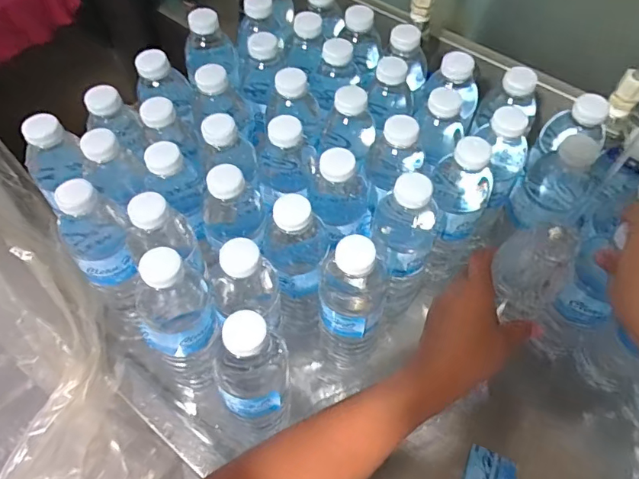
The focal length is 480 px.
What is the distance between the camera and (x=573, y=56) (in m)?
0.703

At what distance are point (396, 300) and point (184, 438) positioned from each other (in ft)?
0.870

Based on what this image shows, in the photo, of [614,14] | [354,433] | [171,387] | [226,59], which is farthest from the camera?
[614,14]

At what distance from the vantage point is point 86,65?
1.097 metres

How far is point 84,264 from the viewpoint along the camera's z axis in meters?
0.451

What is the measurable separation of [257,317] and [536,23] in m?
0.632

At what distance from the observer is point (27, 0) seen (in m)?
0.989

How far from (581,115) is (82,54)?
1.036 metres

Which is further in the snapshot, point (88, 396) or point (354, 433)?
point (88, 396)

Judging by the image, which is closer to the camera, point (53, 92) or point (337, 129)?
point (337, 129)

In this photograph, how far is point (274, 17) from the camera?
577 mm

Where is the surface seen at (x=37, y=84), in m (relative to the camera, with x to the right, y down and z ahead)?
(-0.594, -0.327, 1.022)

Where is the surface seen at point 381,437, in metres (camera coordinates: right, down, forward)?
(0.045, 0.144, 0.353)

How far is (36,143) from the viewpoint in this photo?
0.444 metres

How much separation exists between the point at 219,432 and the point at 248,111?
0.339 meters

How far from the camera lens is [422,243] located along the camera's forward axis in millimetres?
468

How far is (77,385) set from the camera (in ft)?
1.597

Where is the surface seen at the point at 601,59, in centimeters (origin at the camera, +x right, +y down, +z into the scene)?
(39.7, -25.3, 68.3)

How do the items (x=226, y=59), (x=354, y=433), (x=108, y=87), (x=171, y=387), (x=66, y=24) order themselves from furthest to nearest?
(x=66, y=24)
(x=226, y=59)
(x=171, y=387)
(x=108, y=87)
(x=354, y=433)

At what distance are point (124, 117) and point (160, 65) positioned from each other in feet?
0.221

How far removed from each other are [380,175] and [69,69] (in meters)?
0.903

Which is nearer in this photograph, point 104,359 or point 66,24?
point 104,359

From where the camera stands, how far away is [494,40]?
75.8 cm
